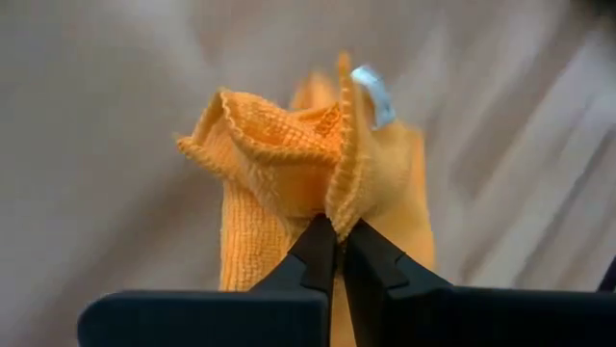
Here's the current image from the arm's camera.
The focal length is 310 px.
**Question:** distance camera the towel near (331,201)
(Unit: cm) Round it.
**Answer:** 10

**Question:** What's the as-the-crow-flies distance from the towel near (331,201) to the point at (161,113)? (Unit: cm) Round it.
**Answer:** 18

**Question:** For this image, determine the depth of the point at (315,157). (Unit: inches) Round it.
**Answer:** 4

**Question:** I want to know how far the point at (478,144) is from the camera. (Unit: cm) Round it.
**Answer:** 30

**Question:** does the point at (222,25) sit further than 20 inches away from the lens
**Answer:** No

